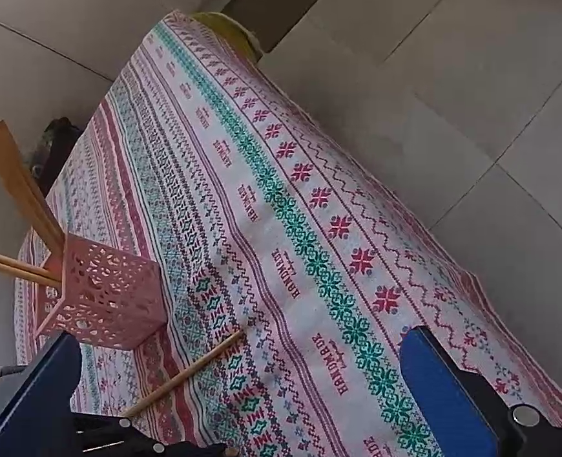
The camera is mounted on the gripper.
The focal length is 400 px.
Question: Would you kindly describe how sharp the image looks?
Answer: Slightly soft, but fairly clear.

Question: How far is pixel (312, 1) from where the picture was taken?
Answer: approx. 85.0 cm

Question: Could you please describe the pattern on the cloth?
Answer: The cloth has stripes of red and green geometric and floral motifs on a pale background.

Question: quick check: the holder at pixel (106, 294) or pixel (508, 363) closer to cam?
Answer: pixel (508, 363)

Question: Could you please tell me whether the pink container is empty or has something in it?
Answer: The pink container has some long brown sticks in it.

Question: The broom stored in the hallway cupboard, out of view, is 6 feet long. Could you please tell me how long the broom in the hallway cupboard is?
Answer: The broom in the hallway cupboard is 6 feet long.

